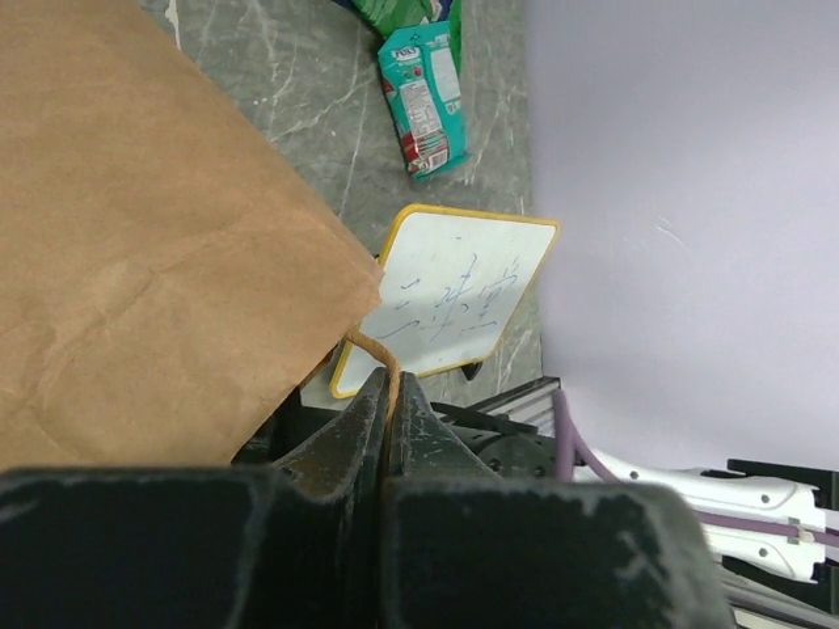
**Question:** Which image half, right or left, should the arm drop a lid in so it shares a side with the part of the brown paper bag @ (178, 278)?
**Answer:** Left

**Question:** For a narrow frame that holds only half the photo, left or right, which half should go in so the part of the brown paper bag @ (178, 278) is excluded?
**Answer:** Right

